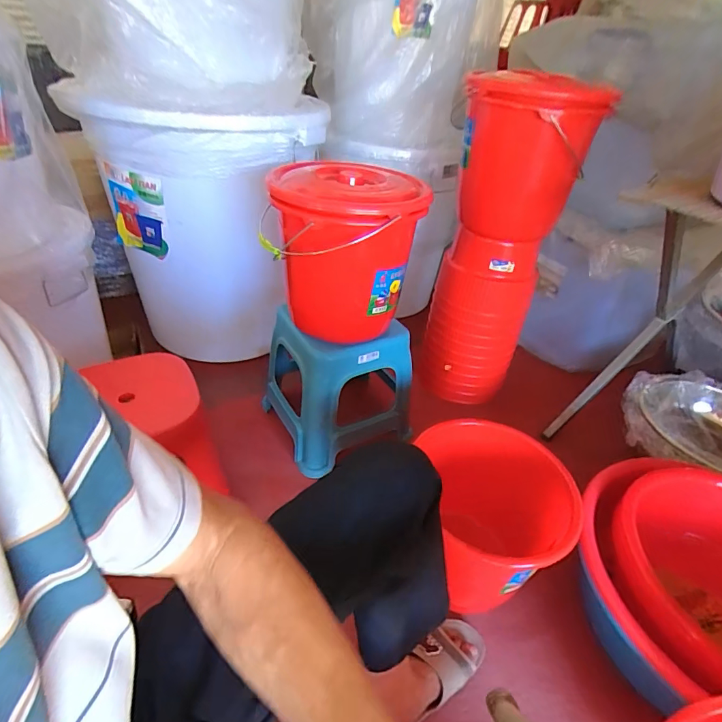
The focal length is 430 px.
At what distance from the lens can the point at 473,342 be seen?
1.213m

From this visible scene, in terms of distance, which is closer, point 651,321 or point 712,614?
point 712,614

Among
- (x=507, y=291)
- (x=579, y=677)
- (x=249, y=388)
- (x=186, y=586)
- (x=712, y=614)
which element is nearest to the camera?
(x=186, y=586)

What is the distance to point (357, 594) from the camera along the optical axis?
0.476 meters

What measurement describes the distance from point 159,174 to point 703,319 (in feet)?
5.403

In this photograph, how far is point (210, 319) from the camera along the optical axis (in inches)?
49.30

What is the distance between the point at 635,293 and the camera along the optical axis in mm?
1229

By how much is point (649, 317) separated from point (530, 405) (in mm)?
421

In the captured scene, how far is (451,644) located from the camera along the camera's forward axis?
0.745 m

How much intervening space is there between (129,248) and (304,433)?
0.685m

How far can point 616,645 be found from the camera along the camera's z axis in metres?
0.679

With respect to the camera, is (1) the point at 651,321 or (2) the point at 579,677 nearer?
(2) the point at 579,677

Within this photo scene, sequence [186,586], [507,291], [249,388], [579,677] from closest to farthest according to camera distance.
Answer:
1. [186,586]
2. [579,677]
3. [507,291]
4. [249,388]

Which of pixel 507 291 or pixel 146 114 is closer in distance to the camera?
pixel 146 114

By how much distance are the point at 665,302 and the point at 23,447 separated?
53.28 inches

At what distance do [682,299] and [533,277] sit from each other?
1.424ft

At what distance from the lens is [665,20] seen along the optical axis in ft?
3.360

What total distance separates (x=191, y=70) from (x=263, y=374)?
0.790m

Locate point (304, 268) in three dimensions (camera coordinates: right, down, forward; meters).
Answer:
(-0.109, -0.178, 0.821)

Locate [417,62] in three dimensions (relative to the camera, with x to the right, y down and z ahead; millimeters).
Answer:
(159, -835, 1197)

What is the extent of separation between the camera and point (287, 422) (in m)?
1.129

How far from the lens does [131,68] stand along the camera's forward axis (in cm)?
82.6

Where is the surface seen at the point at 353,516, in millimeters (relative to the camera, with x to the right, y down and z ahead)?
(-8, 166, 456)
